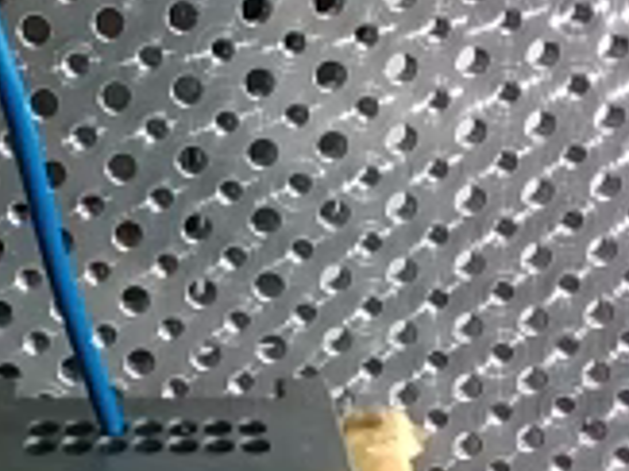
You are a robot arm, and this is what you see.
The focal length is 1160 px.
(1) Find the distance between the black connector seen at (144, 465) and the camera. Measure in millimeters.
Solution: roughly 118 mm
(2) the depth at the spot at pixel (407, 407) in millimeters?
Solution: roughly 367 mm
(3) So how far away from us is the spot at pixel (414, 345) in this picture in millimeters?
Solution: roughly 361 mm
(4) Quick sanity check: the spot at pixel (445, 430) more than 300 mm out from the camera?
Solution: yes
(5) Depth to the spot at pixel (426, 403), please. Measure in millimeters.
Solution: roughly 367 mm
